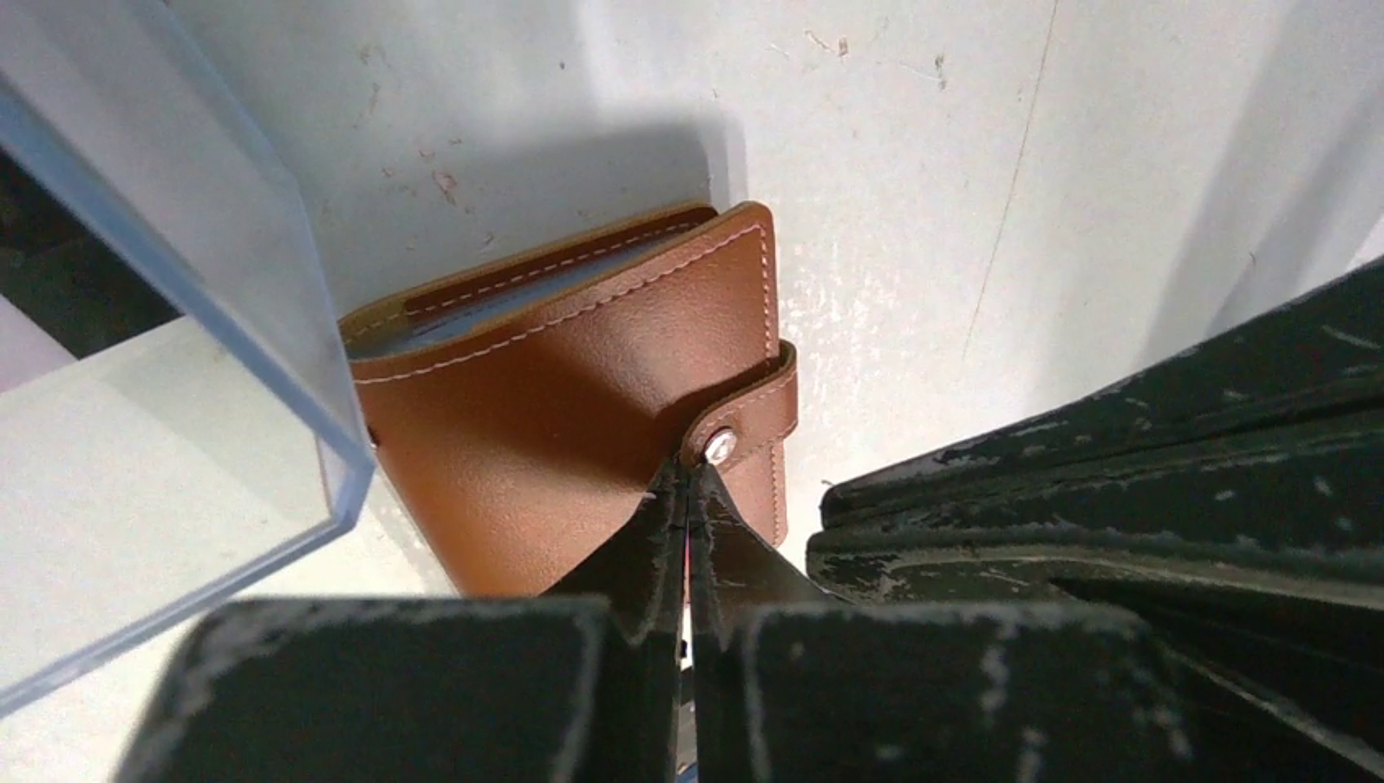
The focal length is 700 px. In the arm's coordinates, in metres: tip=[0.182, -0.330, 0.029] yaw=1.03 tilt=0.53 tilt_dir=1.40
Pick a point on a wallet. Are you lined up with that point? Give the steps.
Wallet: pixel (583, 359)
Spot straight below the gripper: (649, 428)
Gap right in the image ≈ -0.019 m
Gap up in the image ≈ 0.038 m
Image right, in the arm's axes = (cos(yaw), sin(yaw)) = (cos(1.03), sin(1.03)) = (0.515, 0.857)
Image up, in the arm's axes = (-sin(yaw), cos(yaw)) = (-0.857, 0.515)
Move = gap right × image right + gap up × image up = -0.019 × (0.515, 0.857) + 0.038 × (-0.857, 0.515) = (-0.042, 0.003) m
New position = tip + move = (0.182, -0.330) + (-0.042, 0.003) = (0.140, -0.327) m
Distance to move = √((-0.042)² + 0.003²) = 0.042 m
Lined up (within 0.02 m)? 0.042 ≥ 0.02, so no
